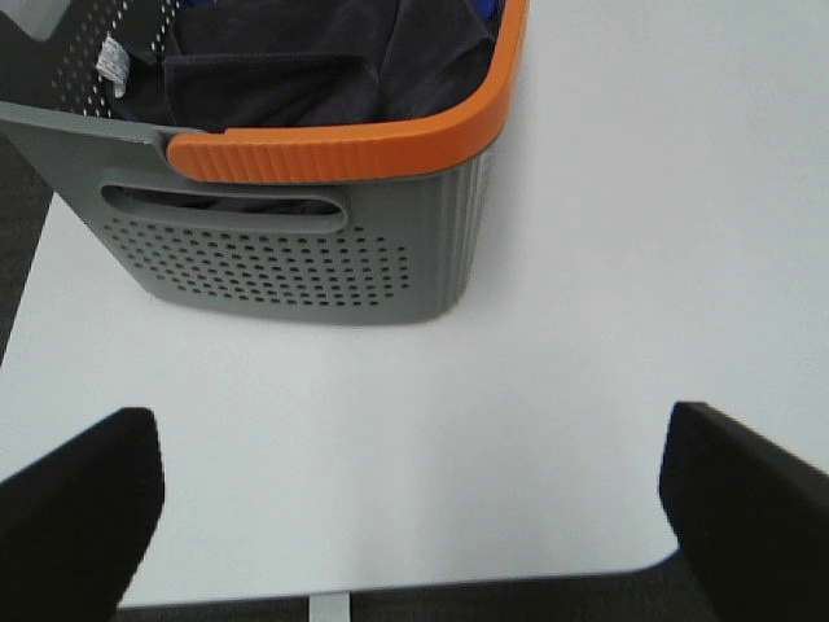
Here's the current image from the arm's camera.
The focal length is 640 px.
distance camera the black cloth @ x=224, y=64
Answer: 15.2 inches.
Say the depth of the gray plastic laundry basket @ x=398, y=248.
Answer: 13.4 inches.
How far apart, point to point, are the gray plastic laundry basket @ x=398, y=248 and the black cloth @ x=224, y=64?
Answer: 6.4 inches.
